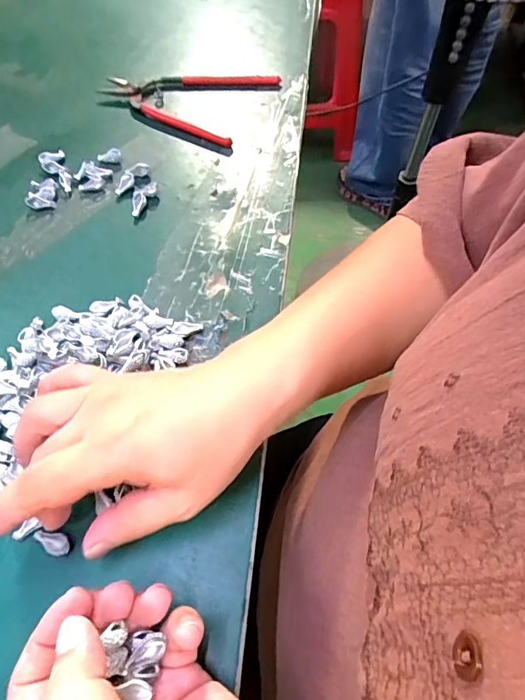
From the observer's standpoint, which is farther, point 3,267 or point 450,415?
point 3,267

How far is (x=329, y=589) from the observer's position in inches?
9.96

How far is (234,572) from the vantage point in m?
0.243

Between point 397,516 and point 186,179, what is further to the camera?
point 186,179

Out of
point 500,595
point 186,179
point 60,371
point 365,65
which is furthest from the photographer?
point 365,65

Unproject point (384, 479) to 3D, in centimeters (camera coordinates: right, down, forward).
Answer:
(5.4, 5.7, 20.8)

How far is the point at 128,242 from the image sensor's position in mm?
360

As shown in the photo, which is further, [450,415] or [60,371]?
[60,371]

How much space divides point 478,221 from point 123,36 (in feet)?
1.465

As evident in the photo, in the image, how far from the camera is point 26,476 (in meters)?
0.199

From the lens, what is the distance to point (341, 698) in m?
0.227

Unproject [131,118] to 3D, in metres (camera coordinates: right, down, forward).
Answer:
(-0.121, -0.215, 0.435)

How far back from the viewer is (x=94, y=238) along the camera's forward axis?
0.360 m

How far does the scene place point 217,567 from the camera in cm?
24.4

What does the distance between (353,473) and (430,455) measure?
97mm

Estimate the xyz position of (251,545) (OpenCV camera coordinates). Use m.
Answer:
(-0.006, 0.104, 0.249)

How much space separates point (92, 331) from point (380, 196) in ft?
4.001

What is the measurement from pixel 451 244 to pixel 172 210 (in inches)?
8.54

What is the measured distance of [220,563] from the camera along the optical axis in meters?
0.245

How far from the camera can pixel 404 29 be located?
0.930 m

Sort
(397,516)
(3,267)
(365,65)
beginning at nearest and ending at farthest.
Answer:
(397,516)
(3,267)
(365,65)

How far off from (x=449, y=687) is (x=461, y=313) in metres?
0.136

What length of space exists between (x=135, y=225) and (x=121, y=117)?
0.140m
